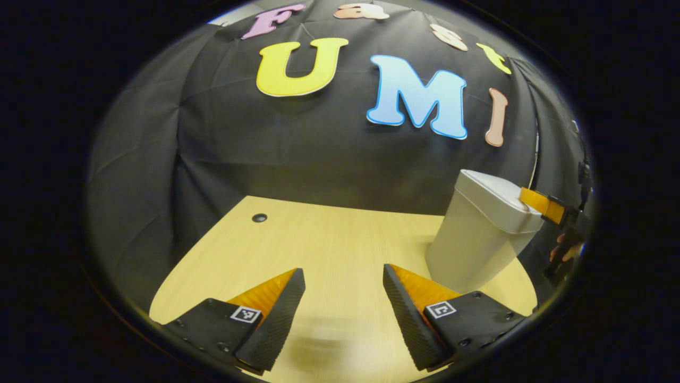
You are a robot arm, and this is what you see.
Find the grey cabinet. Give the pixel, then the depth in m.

not found

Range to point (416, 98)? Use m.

0.449

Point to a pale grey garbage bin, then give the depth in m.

(480, 239), 0.235 m

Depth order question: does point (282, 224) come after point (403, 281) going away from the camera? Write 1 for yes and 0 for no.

1

